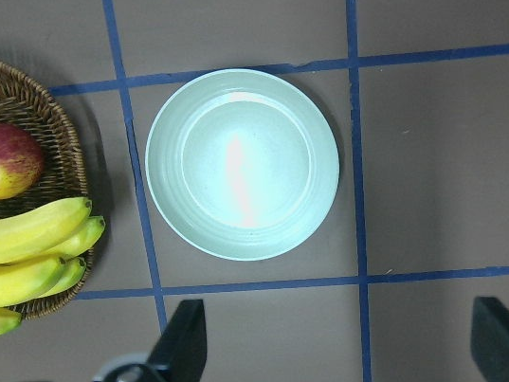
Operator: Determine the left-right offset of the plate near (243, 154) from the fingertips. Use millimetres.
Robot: left by 85 mm
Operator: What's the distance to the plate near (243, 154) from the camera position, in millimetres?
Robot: about 463 mm
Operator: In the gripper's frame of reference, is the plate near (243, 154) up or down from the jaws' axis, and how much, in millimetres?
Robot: up by 22 mm
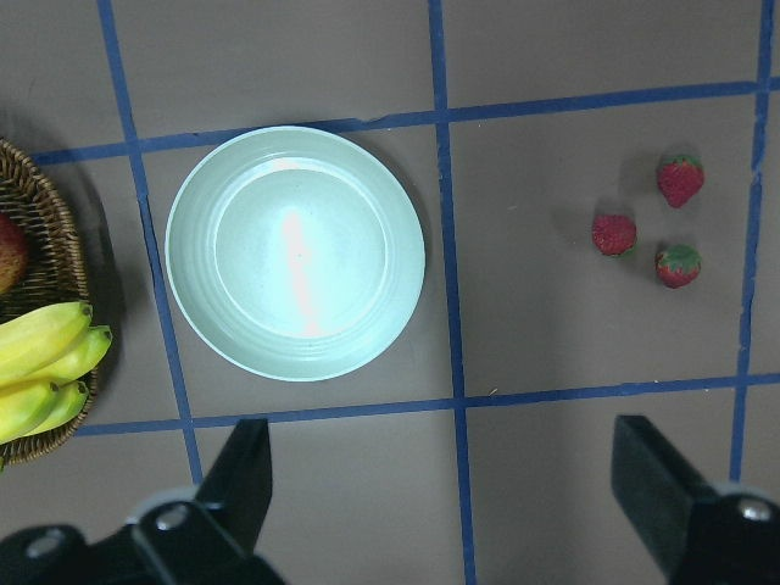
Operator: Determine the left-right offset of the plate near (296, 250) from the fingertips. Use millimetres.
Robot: left by 99 mm
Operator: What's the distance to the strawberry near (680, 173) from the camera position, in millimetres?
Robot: about 411 mm
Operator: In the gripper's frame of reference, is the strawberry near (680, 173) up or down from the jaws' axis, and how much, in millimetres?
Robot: up by 69 mm
